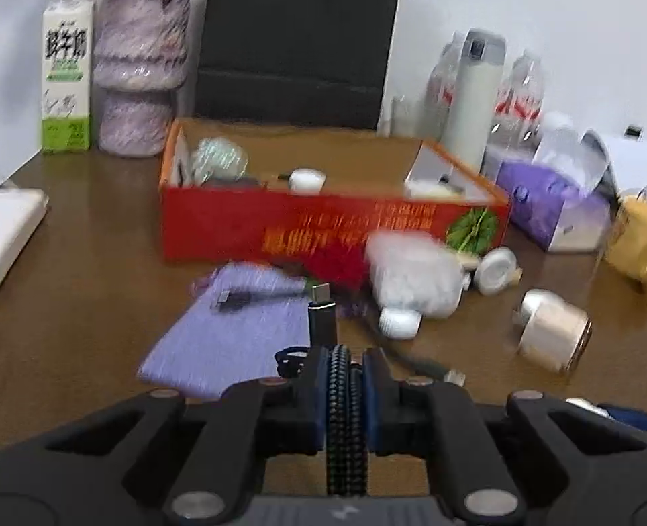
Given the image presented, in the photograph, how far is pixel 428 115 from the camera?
780mm

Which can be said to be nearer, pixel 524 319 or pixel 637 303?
pixel 524 319

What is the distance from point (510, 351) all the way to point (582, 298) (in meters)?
0.152

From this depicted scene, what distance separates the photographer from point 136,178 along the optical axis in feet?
1.931

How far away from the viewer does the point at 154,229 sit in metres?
0.475

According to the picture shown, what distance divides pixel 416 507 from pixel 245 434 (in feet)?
0.104

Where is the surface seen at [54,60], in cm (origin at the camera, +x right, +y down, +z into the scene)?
(-37.7, -27.4, 58.4)

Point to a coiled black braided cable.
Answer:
[354,430]

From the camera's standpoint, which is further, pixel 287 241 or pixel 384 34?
pixel 384 34

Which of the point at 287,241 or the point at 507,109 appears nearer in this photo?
the point at 287,241

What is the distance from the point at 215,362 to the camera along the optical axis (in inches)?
12.49

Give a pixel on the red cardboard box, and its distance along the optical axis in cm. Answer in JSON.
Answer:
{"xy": [284, 222], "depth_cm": 42.6}

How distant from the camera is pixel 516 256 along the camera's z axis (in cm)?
53.6

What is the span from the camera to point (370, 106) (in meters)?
0.671

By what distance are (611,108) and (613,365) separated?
0.688 metres

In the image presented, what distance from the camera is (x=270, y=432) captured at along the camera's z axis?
0.090m

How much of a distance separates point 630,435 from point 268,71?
0.645 m

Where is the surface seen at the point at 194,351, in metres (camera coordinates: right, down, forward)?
(-0.086, 0.059, 0.325)

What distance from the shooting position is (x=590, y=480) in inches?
2.36
